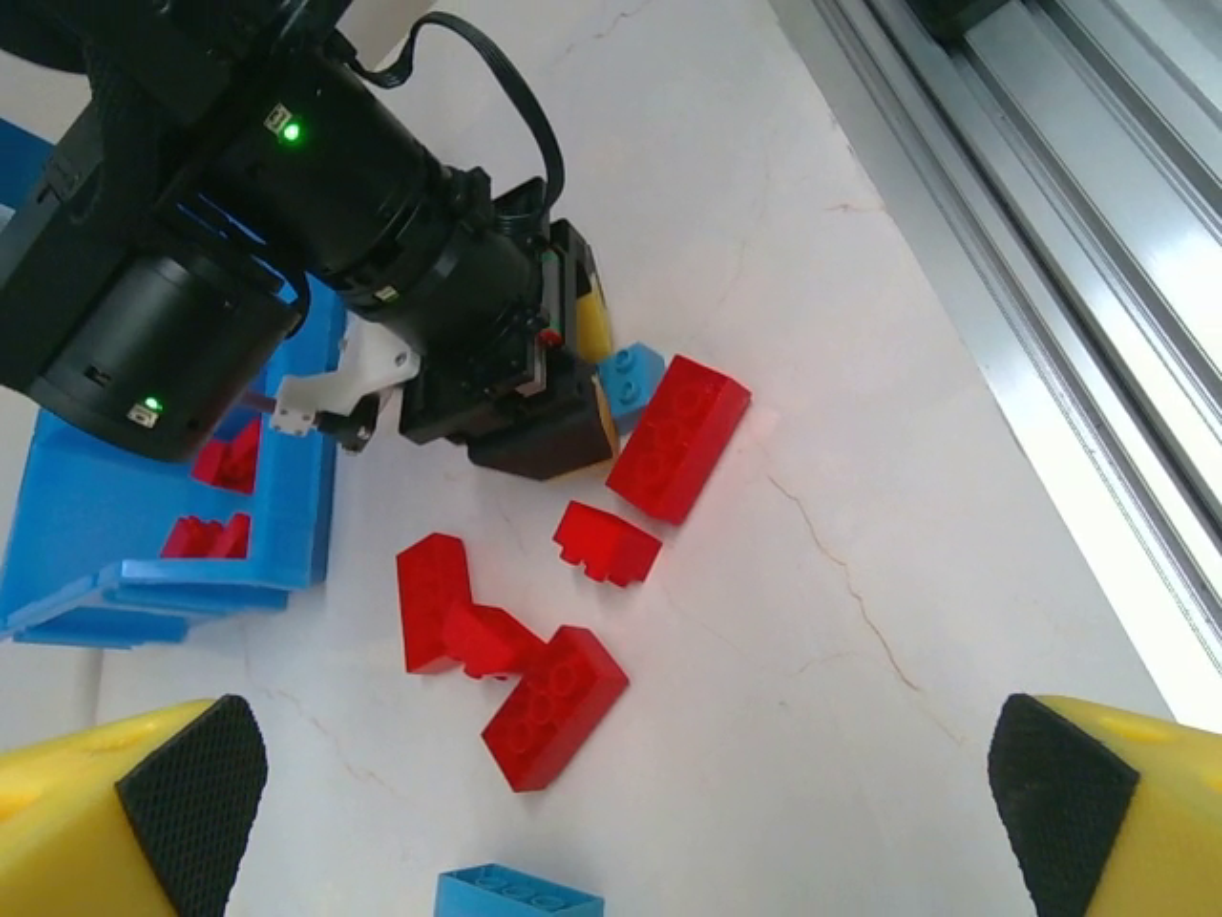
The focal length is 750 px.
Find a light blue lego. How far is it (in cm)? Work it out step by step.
Position in the image: (489, 889)
Opposite edges: (438, 890), (577, 890)
Size in the image = 577 - 438 = 139 px
Physical size: about 5.7 cm
Depth = focal length * physical size / size in the image = 750 * 5.7 / 139 = 30.8 cm
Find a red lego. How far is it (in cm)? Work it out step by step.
Position in the image: (575, 682)
Opposite edges: (504, 773), (602, 646)
Size in the image = sqrt((602 - 504)^2 + (773 - 646)^2) = 160 px
Physical size: about 6.7 cm
Depth = focal length * physical size / size in the image = 750 * 6.7 / 160 = 31.4 cm
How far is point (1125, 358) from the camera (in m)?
0.238
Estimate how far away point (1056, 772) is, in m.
0.081
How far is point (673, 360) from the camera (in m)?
0.318
